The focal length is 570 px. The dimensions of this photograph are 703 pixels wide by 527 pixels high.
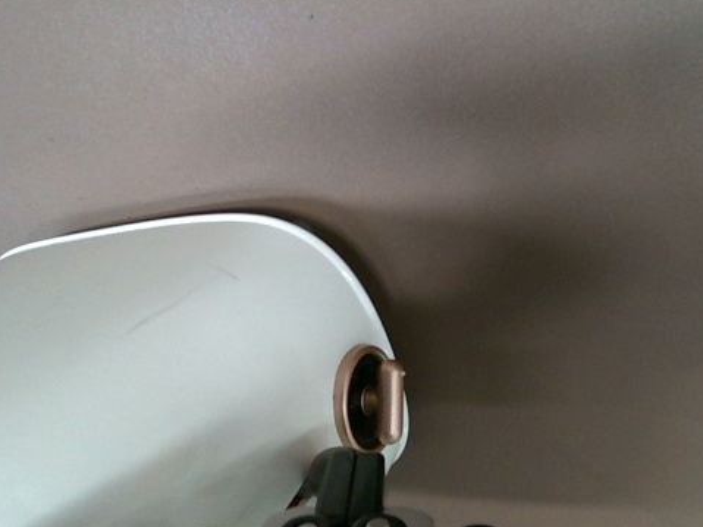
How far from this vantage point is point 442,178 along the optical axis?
7.72 inches

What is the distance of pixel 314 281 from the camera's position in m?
0.201

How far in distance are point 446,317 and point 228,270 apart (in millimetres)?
86

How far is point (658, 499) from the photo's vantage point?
21.6cm

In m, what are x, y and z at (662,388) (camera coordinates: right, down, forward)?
(0.113, 0.045, 0.194)

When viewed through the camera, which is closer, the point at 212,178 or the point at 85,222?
the point at 212,178

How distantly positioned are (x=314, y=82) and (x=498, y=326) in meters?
0.111

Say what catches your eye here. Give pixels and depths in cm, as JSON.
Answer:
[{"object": "toaster button", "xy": [373, 397], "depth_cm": 19.9}]

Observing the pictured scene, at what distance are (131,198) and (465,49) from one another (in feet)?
0.545

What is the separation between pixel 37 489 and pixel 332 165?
5.39 inches

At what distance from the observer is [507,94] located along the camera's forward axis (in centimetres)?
17.4

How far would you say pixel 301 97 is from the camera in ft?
0.675

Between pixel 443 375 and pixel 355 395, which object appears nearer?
pixel 355 395

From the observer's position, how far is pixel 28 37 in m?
0.249

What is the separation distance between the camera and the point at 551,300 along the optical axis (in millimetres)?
198

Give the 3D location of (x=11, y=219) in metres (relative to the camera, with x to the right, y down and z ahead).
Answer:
(-0.177, -0.022, 0.311)

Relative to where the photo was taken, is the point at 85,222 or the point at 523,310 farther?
the point at 85,222

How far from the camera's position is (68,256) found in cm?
22.5
